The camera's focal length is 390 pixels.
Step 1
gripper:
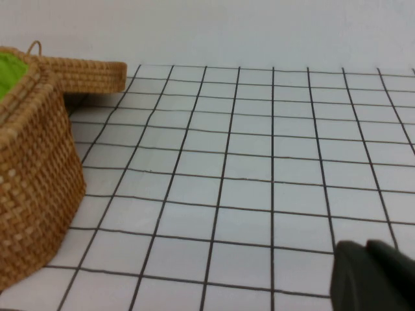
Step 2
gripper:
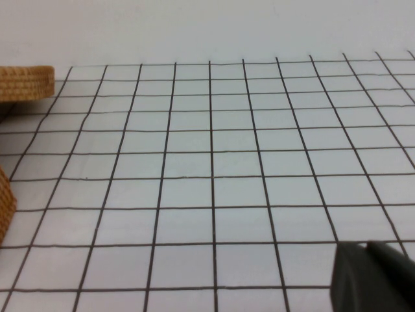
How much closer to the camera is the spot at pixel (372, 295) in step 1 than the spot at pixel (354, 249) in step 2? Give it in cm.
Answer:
2.2 cm.
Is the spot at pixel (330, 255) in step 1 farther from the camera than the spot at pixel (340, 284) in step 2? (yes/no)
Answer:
Yes.
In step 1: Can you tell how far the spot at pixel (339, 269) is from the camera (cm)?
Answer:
~10.9 cm.
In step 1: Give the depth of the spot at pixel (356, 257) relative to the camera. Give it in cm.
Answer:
~10.2 cm.
